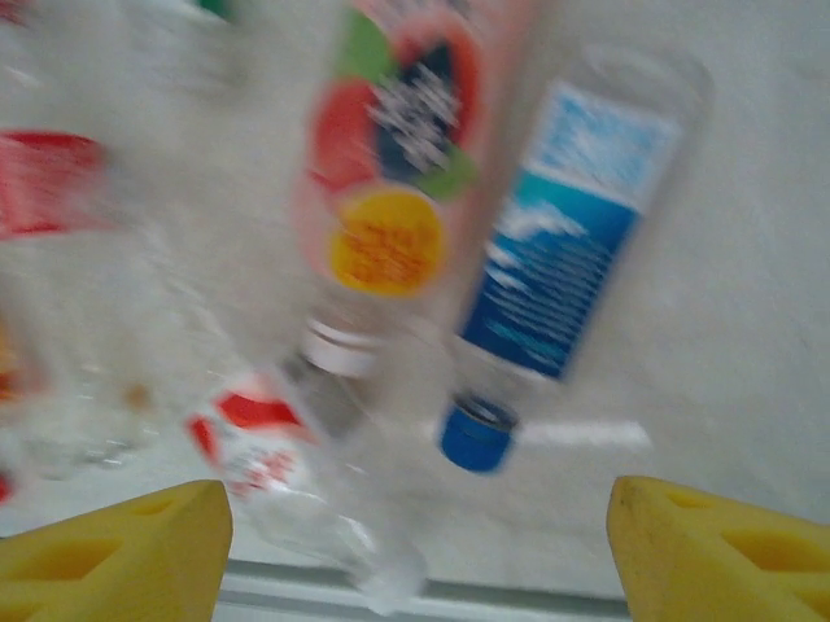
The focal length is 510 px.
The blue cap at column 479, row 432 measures 3 cm across.
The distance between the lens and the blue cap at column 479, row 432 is 20 cm.
